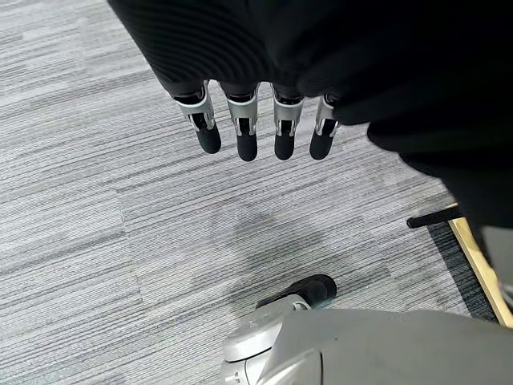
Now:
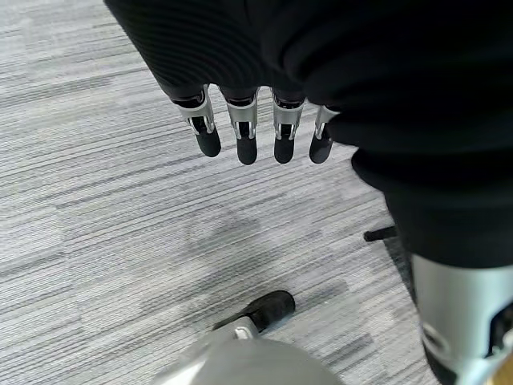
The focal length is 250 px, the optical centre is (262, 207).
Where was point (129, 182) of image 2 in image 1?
[178, 168]
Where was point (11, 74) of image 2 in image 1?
[72, 70]
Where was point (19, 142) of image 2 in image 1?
[82, 132]
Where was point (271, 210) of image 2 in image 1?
[311, 195]
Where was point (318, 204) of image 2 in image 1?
[359, 189]
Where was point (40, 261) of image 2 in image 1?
[103, 238]
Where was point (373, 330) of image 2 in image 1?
hidden
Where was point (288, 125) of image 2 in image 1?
on the gripper
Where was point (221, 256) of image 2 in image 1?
[264, 238]
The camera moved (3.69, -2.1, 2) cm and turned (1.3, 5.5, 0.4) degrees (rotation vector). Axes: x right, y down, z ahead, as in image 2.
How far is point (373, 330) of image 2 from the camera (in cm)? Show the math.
In image 1: hidden, so can't triangulate
Estimated depth ≈ 52.9 cm
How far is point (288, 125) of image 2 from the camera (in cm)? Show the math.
In image 1: it moves with the camera, so can't triangulate
Estimated depth ≈ 16.5 cm
